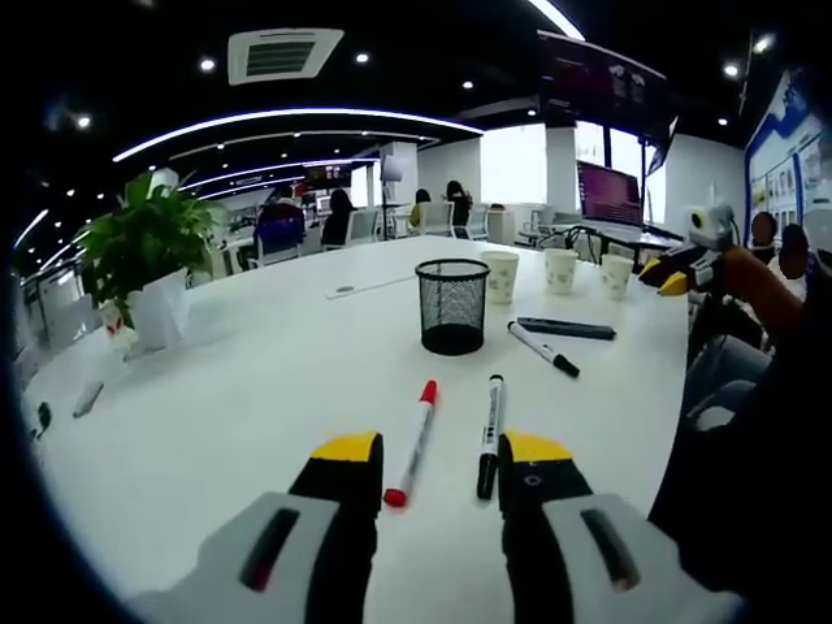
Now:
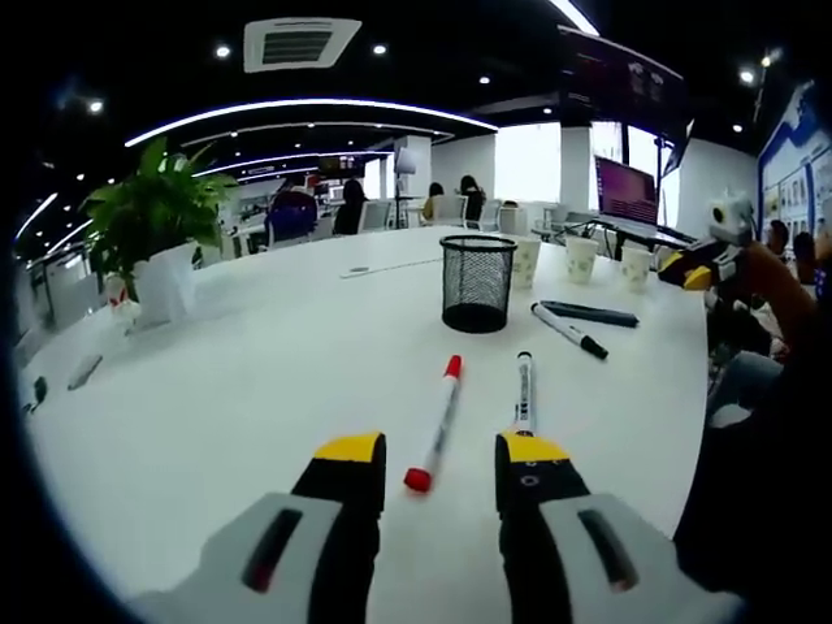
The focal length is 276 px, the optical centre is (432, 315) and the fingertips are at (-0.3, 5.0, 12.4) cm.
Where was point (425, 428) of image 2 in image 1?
[403, 449]
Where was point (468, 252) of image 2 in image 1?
[443, 278]
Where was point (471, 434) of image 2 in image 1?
[444, 456]
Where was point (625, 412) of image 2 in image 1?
[593, 430]
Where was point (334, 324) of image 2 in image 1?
[322, 349]
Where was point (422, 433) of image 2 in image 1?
[400, 456]
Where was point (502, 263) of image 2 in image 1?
[476, 288]
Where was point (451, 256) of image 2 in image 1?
[427, 282]
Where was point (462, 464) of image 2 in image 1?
[434, 484]
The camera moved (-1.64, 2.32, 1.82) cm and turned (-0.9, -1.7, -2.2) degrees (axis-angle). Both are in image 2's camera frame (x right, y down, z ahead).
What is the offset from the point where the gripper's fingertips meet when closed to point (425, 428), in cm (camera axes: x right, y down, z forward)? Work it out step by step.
Match in image 1: (403, 449)
Lens distortion: too large to triangulate
Estimated depth ≈ 17.1 cm
Right of the camera ≈ -0.5 cm
Down from the camera ≈ 7.4 cm
Offset = (right, down, depth) − fingertips = (-0.5, 7.4, 17.1) − (-0.3, 5.0, 12.4) = (-0.2, 2.4, 4.7) cm
If I closed now, would that point be between the fingertips? no
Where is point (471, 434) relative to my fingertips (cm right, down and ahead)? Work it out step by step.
Match in image 1: (444, 456)
Lens distortion: too large to triangulate
Estimated depth ≈ 17.5 cm
Right of the camera ≈ 2.6 cm
Down from the camera ≈ 8.2 cm
Offset = (right, down, depth) − fingertips = (2.6, 8.2, 17.5) − (-0.3, 5.0, 12.4) = (2.9, 3.2, 5.1) cm
If I closed now, would that point be between the fingertips? no
